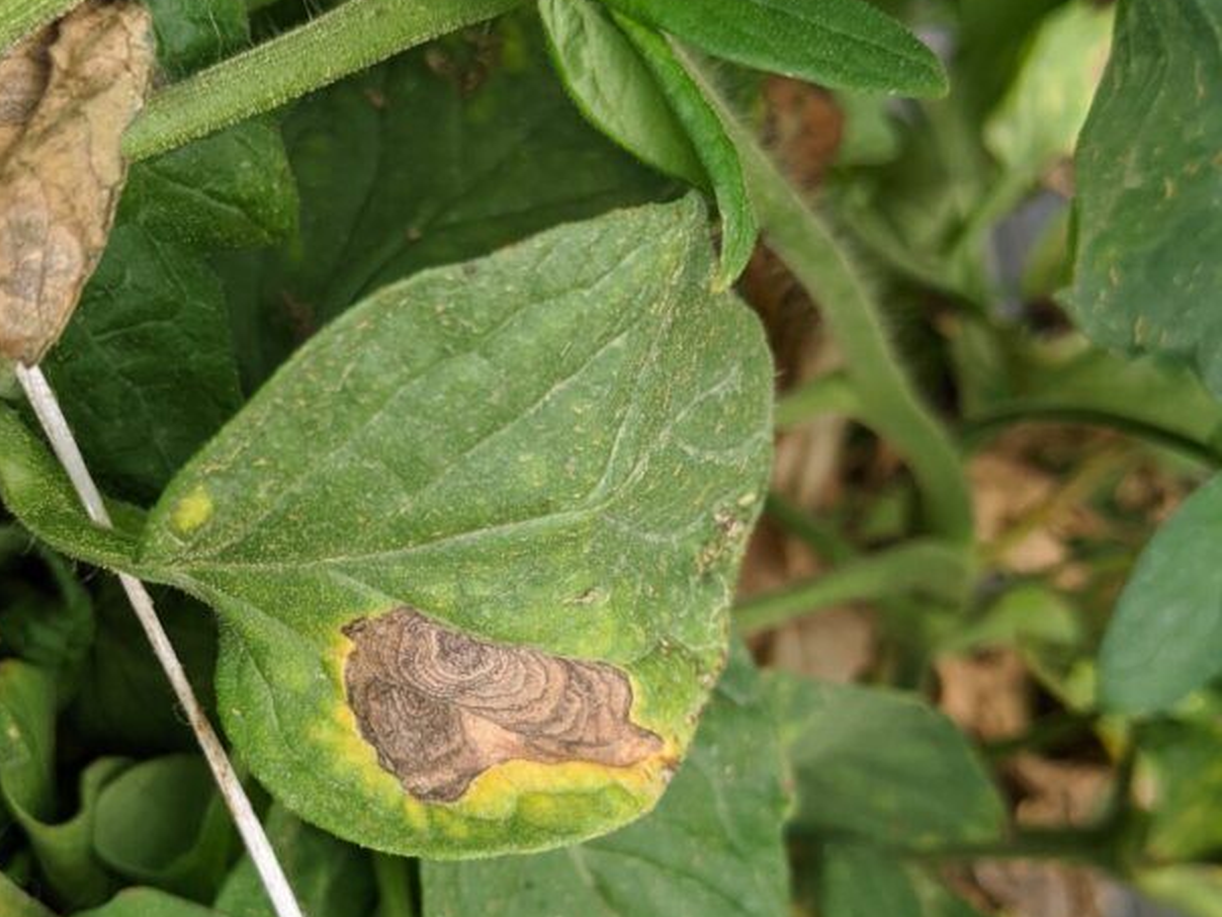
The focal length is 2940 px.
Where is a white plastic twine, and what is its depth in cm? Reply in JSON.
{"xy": [259, 847], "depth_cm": 36.8}
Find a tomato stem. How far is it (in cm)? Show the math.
Pixel: (850, 328)
Edge pixels: (684, 49), (970, 543)
Size in the image = √((970 − 684)² + (543 − 49)²) = 571 px
True size ≈ 8.4 cm
Distance from the camera = focal length × true size ÷ size in the image = 2940 × 8.4 ÷ 571 = 43.3 cm
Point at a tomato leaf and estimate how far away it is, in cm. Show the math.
Pixel: (482, 539)
Edge pixels: (296, 806), (694, 203)
Size in the image = √((694 − 296)² + (806 − 203)²) = 723 px
True size ≈ 8.0 cm
Distance from the camera = focal length × true size ÷ size in the image = 2940 × 8.0 ÷ 723 = 32.5 cm
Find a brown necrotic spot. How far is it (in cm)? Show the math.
Pixel: (480, 703)
Edge pixels: (344, 683), (658, 739)
Size in the image = √((658 − 344)² + (739 − 683)²) = 319 px
True size ≈ 3.6 cm
Distance from the camera = focal length × true size ÷ size in the image = 2940 × 3.6 ÷ 319 = 33.2 cm
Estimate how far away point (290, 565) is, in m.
0.320
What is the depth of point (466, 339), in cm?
31.0
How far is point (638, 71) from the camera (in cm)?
31.5
